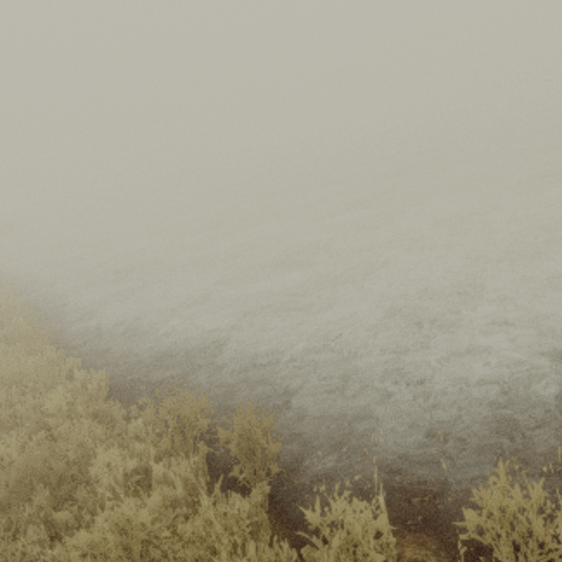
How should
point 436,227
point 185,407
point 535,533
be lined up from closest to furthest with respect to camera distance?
1. point 535,533
2. point 185,407
3. point 436,227

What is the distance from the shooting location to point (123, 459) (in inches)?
207

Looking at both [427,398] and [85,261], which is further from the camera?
[85,261]

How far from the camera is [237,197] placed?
1056 inches

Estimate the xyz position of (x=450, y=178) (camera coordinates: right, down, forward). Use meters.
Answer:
(5.97, -3.71, 19.86)

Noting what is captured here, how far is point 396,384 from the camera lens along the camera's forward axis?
20.3 feet

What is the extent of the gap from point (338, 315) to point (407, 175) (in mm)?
15796

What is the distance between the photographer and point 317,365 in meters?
6.99

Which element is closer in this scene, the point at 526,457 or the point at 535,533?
the point at 535,533

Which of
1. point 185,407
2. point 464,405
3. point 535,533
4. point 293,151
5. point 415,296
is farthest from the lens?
point 293,151

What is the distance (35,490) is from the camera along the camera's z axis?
4806 mm

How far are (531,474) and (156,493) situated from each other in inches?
110

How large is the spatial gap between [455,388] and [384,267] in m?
4.99

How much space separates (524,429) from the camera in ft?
16.3

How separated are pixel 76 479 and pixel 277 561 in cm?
258

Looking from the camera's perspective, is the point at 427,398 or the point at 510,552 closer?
the point at 510,552

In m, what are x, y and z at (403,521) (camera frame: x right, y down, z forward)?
(0.86, 1.70, 4.20)

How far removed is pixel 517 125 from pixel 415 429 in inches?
1196

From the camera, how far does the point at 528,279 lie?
858 cm

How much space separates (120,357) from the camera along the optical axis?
854cm

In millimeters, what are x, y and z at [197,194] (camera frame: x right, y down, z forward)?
(-5043, -5282, 32583)
